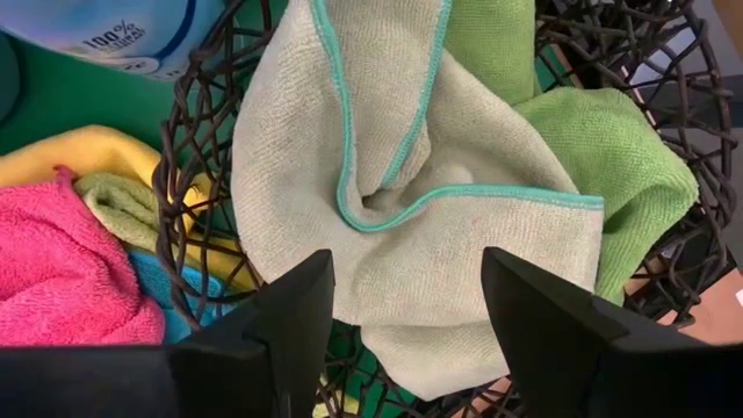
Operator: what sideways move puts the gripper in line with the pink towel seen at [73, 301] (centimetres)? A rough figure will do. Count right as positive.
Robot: -18
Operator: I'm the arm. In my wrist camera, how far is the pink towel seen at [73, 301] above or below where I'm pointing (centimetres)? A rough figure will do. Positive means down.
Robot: 7
